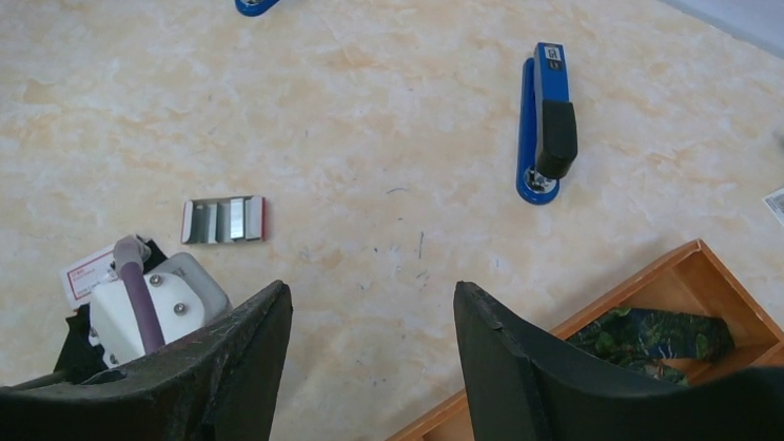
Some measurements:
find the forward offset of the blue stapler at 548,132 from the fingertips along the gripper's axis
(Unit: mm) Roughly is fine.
210 millimeters
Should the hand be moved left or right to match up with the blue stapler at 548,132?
right
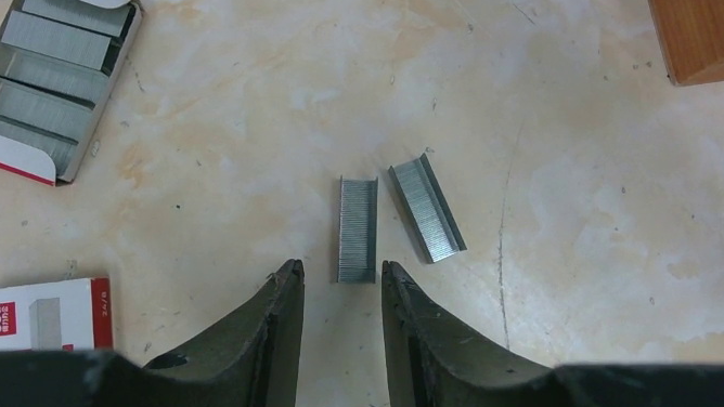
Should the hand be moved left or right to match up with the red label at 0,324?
left
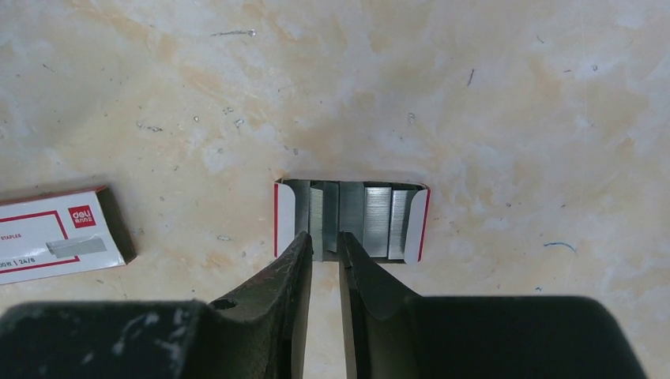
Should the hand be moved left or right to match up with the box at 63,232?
left
